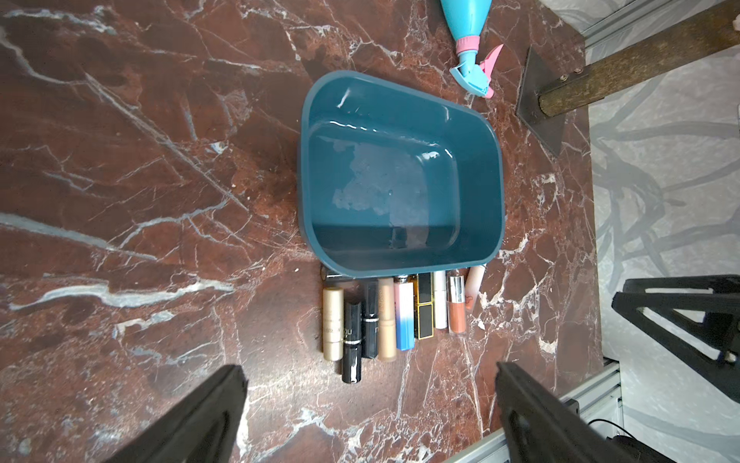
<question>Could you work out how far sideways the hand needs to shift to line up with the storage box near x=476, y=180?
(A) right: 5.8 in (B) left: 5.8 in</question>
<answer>A</answer>
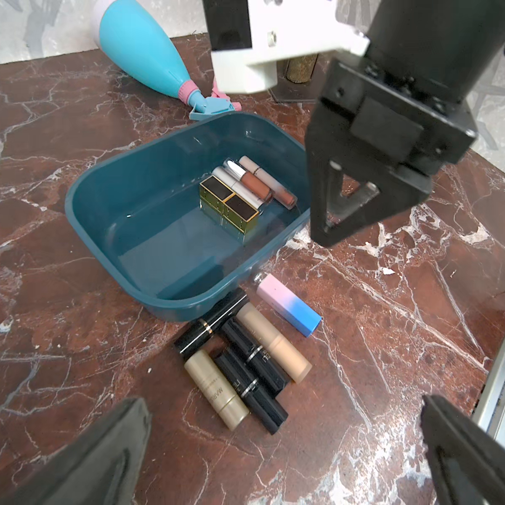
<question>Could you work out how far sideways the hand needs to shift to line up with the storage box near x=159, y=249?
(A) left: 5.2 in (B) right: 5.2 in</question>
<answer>A</answer>
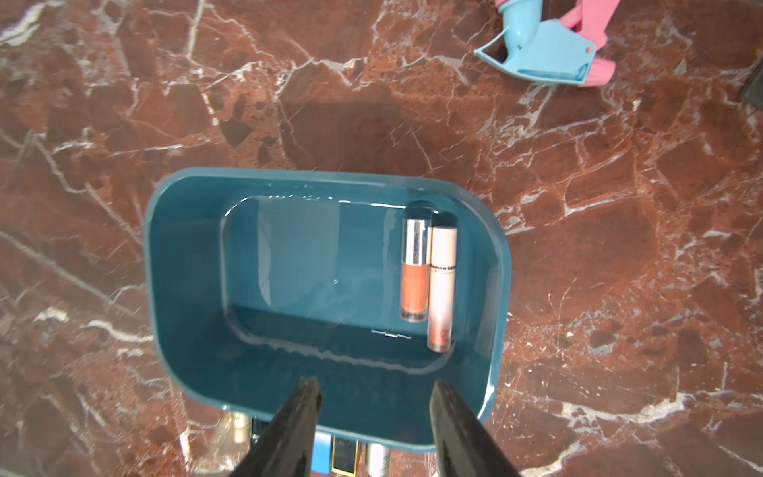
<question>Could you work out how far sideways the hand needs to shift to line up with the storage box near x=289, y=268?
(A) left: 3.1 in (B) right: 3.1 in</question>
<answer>A</answer>
